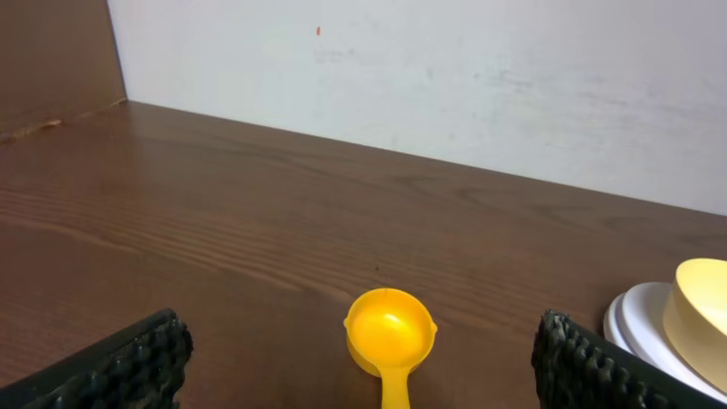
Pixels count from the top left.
Along the approach direction, how far is the scoop located at (x=390, y=325) past the fingertips (m)? Digits only.
=> 0.155
If the gripper were to line up with the scoop located at (x=390, y=325), would it shift left or right?
=> right
